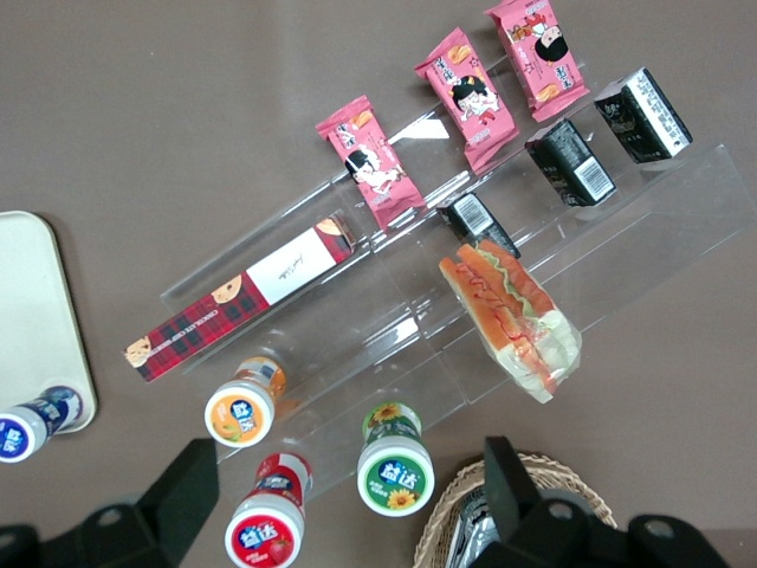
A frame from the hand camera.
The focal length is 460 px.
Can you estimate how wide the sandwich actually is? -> Roughly 0.050 m
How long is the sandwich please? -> Roughly 0.125 m
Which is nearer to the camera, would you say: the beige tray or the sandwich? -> The sandwich
